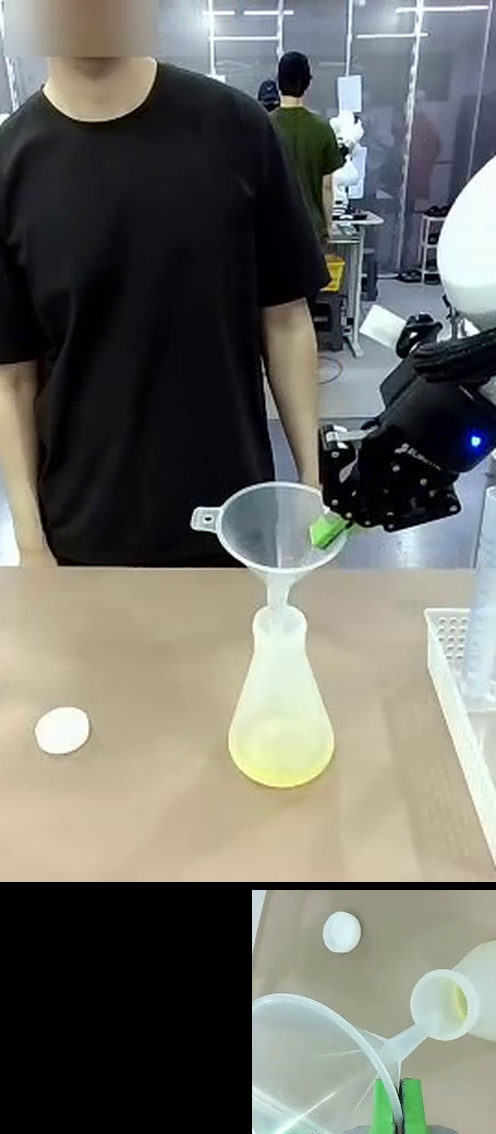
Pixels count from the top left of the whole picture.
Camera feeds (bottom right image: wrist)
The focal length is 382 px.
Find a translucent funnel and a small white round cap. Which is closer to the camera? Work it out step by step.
Translucent funnel: at (301, 1060), depth: about 17.5 cm
Small white round cap: at (343, 932), depth: about 48.6 cm
Comparison: 17.5 < 48.6
Answer: translucent funnel
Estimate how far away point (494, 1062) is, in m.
0.402
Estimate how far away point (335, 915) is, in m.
0.488
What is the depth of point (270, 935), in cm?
56.4
